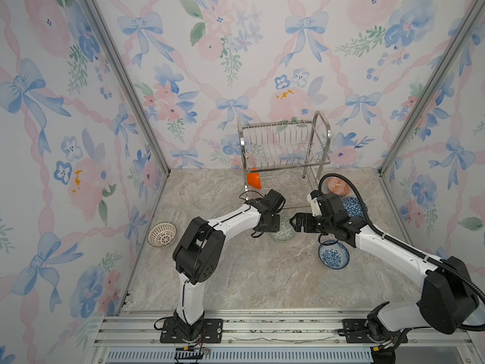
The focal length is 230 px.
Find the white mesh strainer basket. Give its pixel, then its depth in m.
(161, 234), 0.967 m
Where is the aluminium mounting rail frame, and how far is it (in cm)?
(246, 340), 74.3 cm
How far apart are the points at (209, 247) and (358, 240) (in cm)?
37.3
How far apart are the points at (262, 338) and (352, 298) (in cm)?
35.0
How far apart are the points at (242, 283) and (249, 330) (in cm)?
15.6
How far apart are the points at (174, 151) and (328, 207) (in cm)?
86.0
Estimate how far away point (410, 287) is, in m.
0.85
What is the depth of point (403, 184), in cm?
109.3
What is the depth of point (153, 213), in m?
1.11
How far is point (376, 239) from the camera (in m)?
0.55
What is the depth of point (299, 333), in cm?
76.2
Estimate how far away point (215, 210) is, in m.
1.06
